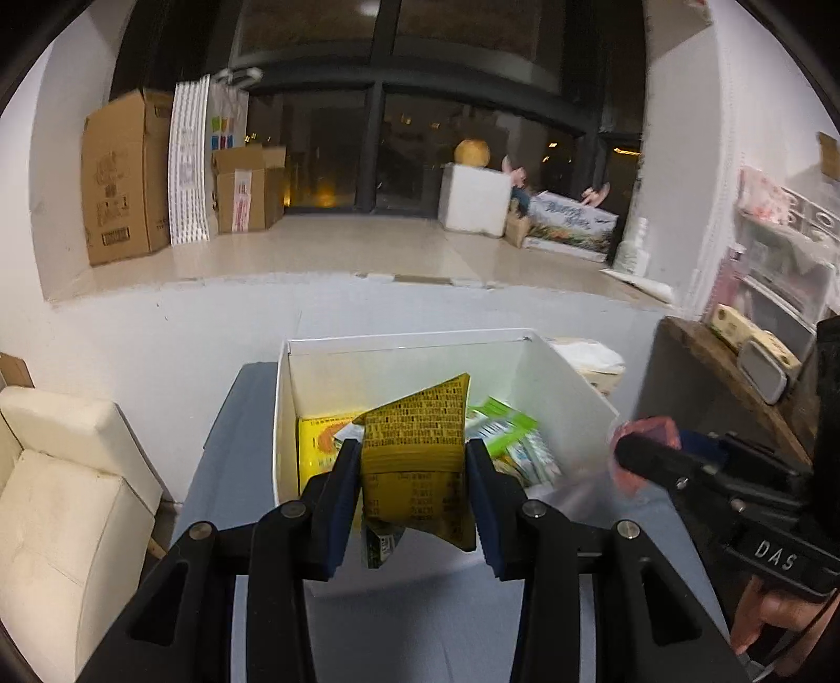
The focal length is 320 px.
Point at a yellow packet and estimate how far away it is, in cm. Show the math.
Location: (412, 449)
Endpoints: (361, 466), (463, 462)
Size in the image = sqrt((463 - 361)^2 + (466 - 462)^2) = 102 px
Real size: about 3.7 cm
Depth = focal length * real size / size in the image = 320 * 3.7 / 102 = 11.6 cm
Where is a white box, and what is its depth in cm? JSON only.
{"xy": [512, 366], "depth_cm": 40.2}
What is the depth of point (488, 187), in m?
0.729
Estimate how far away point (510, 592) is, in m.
0.225
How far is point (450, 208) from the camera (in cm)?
75.9
